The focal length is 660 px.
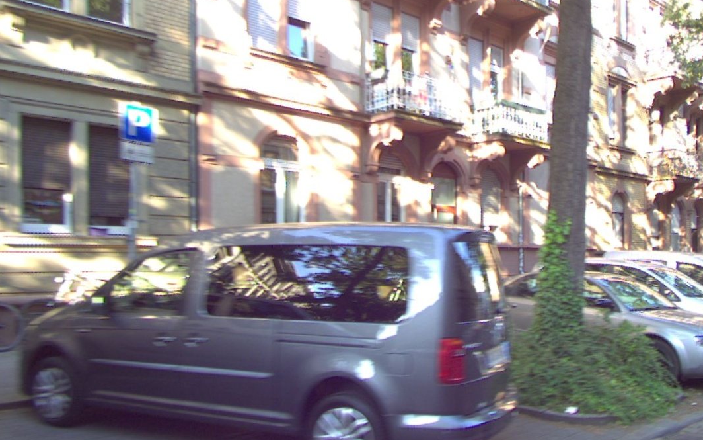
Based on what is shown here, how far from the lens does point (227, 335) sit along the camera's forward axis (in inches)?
199

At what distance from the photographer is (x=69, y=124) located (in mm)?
10959

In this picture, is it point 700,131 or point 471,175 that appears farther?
point 700,131

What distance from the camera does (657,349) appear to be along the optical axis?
294 inches

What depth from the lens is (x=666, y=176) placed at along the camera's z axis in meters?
24.0

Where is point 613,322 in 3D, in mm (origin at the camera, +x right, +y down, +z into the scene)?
(3504, 1316, 8620)

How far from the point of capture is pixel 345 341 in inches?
182

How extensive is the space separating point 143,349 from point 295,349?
4.79 ft

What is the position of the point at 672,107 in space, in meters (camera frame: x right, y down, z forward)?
(12.79, -4.28, 26.06)

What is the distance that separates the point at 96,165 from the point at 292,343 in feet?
25.3

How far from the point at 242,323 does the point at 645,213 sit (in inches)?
874

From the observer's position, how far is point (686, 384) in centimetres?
821

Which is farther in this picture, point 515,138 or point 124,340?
point 515,138

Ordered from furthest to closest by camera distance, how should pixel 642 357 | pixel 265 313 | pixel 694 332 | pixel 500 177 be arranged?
pixel 500 177 → pixel 694 332 → pixel 642 357 → pixel 265 313

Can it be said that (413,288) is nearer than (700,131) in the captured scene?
Yes

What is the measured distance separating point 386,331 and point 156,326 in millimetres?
2083

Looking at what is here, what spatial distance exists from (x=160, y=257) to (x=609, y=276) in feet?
21.2

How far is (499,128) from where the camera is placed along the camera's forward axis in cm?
1777

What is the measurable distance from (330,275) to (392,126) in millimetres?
8936

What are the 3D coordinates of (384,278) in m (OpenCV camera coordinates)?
(0.24, 0.41, 4.74)

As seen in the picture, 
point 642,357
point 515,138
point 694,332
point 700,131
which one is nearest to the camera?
point 642,357

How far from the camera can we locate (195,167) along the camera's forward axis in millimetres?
12260

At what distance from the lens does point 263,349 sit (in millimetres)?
4913
